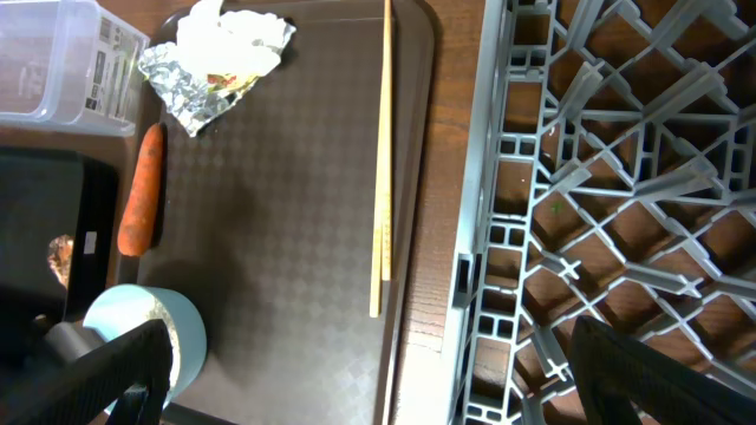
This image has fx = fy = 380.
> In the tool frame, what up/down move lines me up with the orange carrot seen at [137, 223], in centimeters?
9.5 cm down
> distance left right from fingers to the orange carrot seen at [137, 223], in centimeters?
23.3 cm to the left
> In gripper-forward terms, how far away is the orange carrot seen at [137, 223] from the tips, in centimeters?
25.9 cm
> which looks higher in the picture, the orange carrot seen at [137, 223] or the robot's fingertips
the orange carrot seen at [137, 223]
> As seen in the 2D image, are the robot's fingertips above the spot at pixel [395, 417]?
yes
